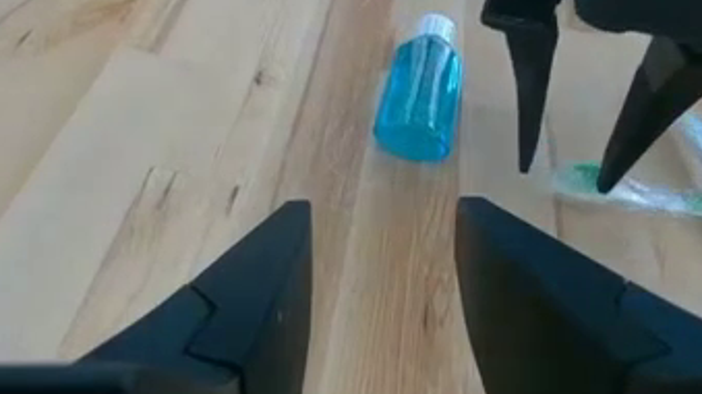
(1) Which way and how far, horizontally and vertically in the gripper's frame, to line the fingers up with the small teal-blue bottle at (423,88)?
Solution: 3.3 cm right and 4.4 cm down
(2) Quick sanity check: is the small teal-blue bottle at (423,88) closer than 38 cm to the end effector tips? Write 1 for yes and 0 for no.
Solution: 1
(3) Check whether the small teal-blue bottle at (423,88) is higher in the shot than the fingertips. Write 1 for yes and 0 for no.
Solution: 1
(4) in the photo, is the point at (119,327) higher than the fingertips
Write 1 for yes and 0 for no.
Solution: 0
